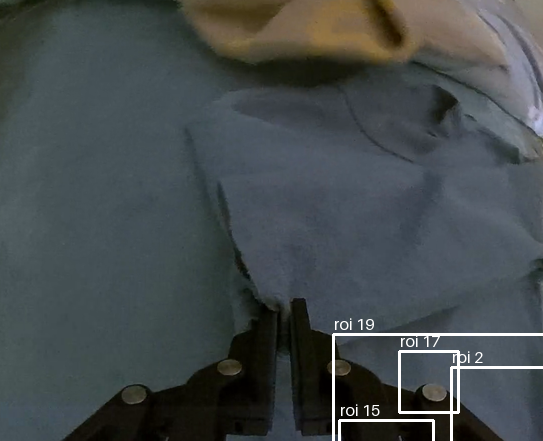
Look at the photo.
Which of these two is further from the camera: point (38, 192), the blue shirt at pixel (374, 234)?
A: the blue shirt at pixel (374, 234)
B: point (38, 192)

A

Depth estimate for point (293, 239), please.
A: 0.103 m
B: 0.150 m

B

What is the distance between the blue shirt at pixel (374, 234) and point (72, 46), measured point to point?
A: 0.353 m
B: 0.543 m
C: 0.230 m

C

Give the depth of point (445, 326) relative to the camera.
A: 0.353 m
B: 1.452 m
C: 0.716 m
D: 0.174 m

D

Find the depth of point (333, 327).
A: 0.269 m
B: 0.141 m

B

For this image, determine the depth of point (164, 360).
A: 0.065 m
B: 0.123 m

B

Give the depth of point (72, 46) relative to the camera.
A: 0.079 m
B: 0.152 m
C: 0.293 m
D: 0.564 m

B

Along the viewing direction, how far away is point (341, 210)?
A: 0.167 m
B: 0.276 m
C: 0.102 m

A

